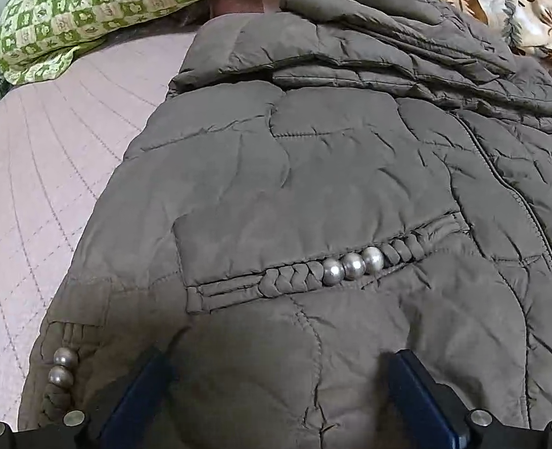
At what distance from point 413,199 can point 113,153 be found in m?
0.235

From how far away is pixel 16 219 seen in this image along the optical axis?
7.86 inches

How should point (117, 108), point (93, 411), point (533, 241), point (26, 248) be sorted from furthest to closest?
point (117, 108) → point (26, 248) → point (533, 241) → point (93, 411)

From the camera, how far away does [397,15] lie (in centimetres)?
24.7

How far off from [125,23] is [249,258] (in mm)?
558

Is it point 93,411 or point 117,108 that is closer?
point 93,411

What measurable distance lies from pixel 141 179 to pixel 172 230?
0.157ft

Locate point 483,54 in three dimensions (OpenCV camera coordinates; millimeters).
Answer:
(187, -166, 210)

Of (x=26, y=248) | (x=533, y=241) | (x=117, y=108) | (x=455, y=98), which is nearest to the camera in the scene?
(x=533, y=241)

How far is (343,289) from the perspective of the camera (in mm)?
122

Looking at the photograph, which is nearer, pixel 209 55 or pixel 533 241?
pixel 533 241

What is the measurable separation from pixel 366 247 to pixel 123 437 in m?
0.115

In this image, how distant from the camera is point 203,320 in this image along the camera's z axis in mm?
114

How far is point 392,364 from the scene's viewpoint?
96mm

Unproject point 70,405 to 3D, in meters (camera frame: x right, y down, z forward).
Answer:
(-0.083, 0.068, 0.088)

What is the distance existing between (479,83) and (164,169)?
0.274 meters

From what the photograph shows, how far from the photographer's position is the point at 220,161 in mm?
171

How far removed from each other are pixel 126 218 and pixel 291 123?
0.386ft

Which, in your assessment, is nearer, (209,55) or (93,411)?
(93,411)

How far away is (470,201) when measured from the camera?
5.72 inches

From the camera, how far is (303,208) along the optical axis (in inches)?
5.72

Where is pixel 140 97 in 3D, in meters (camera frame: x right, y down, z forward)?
(-0.155, -0.151, 0.316)

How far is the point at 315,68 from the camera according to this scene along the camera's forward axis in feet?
0.769
